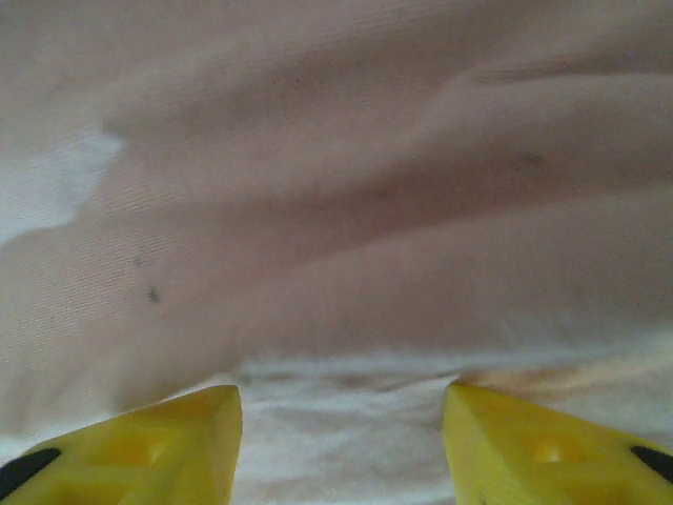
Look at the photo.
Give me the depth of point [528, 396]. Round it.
Approx. 9 centimeters
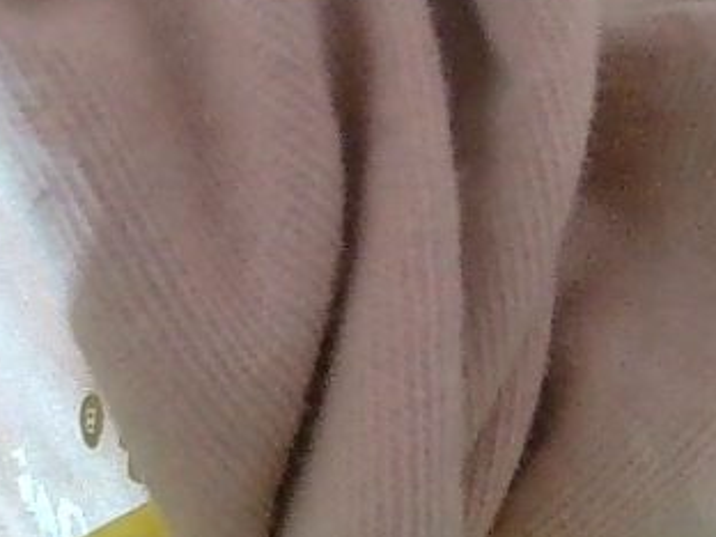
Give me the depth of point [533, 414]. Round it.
Approx. 7 centimeters
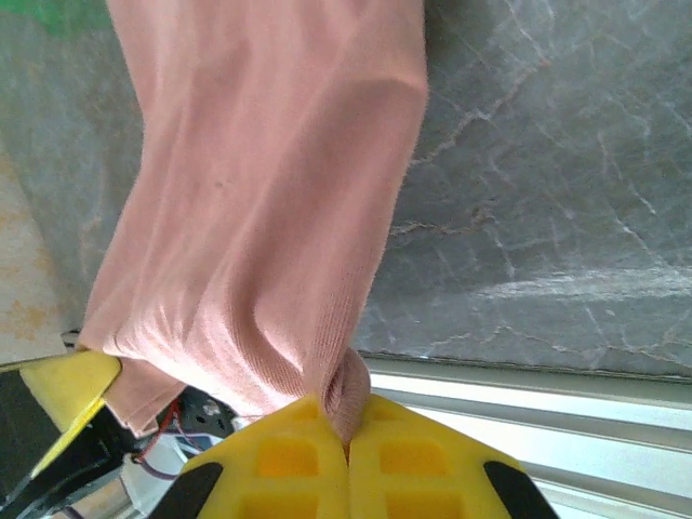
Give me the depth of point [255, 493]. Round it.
Approx. 6 centimeters
